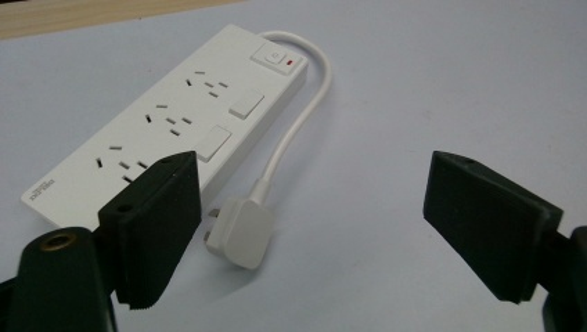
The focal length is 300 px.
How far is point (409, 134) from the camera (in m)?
0.263
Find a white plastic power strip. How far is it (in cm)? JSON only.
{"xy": [206, 112], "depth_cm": 22.0}
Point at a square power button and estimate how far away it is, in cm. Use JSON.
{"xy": [274, 57], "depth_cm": 25.7}
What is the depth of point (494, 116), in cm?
28.8
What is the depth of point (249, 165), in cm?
22.9
